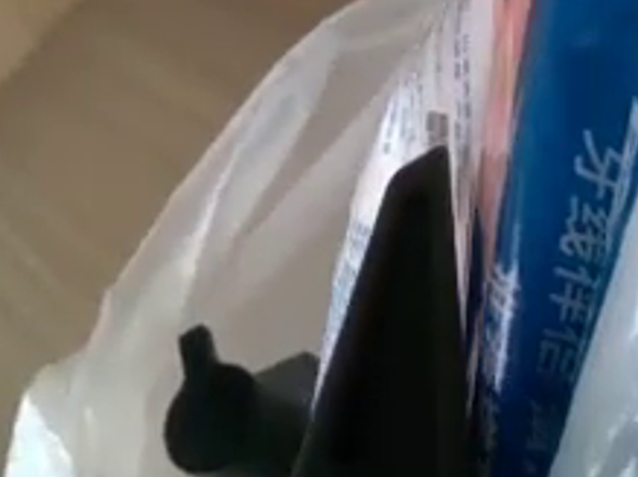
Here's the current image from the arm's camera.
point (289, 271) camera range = 40 cm
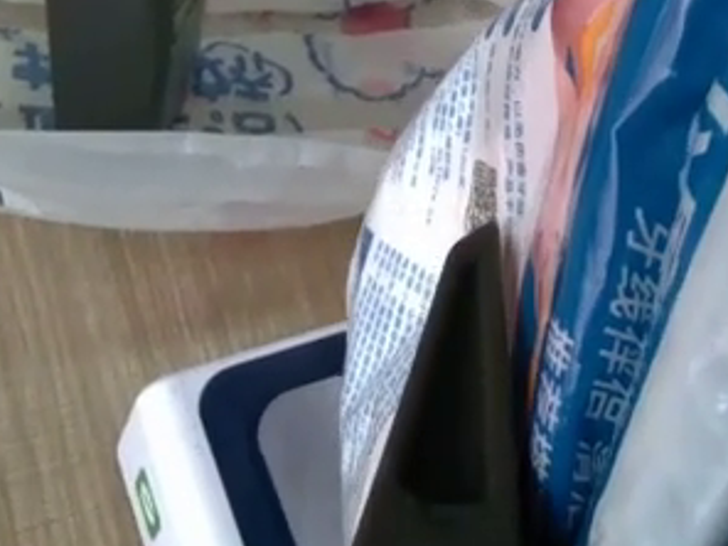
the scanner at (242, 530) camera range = 20 cm
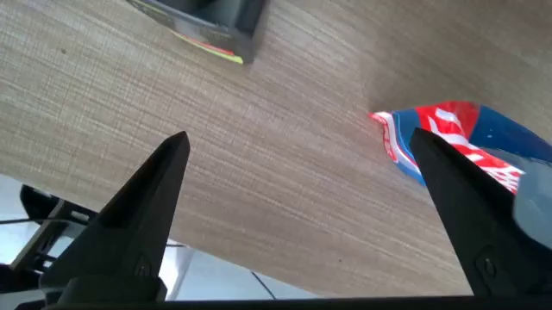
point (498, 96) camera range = 24 cm
